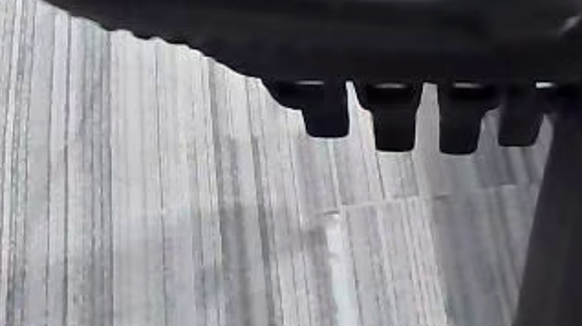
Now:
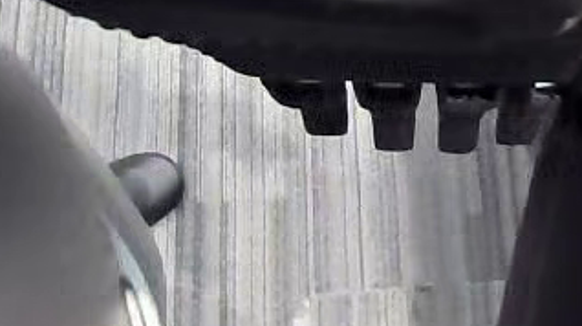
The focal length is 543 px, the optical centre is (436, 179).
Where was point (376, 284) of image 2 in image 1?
[396, 195]
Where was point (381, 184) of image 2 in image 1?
hidden
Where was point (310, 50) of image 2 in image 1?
on the gripper
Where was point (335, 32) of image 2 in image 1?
on the gripper
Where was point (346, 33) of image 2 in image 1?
on the gripper
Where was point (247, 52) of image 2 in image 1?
on the gripper
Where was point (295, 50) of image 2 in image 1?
on the gripper
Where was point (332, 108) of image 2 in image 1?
on the gripper
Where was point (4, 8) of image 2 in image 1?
out of view
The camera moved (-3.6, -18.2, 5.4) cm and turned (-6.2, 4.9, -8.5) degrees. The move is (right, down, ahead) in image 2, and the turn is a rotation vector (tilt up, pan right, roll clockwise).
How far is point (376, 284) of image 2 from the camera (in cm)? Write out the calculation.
In image 1: (396, 195)
Lens distortion: small
Without the rotation = (396, 195) rotated by (6.2, -4.9, 8.5) degrees = (351, 127)
Parallax in y = 127 − 284 = -157 px
Pixels from centre = 127 − 179 = -52 px
Depth = (focal length × move down − pixels from centre × move ahead) / parallax = (543 × (-18.2) − (-52) × 5.4) / (-157) = (-9882.6 − (-280.8)) / (-157) = -9601.8 / (-157) = 61.2 cm
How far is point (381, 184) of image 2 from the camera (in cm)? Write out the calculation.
In image 1: hidden, so can't triangulate
Depth ≈ 62.5 cm
